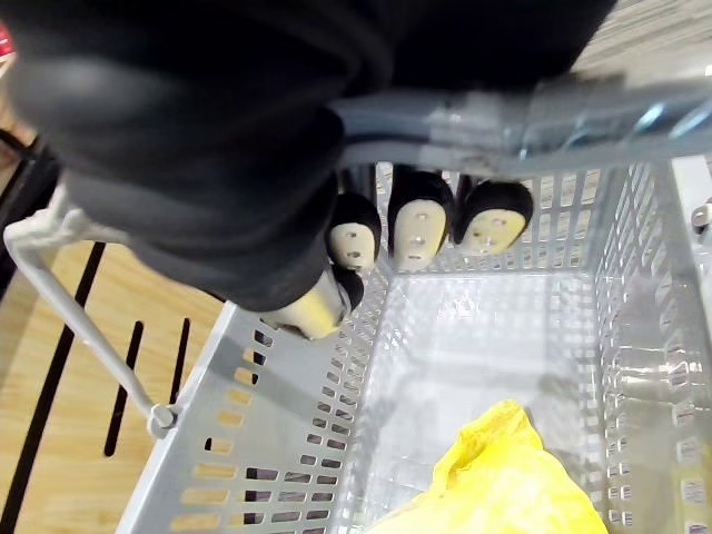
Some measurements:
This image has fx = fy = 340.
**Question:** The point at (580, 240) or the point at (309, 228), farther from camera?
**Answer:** point at (580, 240)

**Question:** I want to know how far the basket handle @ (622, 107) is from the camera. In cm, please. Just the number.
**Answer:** 5.3

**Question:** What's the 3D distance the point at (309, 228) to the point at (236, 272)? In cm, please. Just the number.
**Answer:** 1.7

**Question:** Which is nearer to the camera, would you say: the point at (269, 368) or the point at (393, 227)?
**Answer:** point at (393, 227)

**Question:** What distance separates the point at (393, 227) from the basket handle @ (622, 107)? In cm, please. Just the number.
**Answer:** 5.4

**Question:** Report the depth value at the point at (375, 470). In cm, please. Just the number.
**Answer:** 31.4

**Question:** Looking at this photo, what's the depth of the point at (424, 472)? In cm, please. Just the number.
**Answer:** 29.7

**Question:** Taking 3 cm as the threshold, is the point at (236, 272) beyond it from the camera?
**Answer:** yep

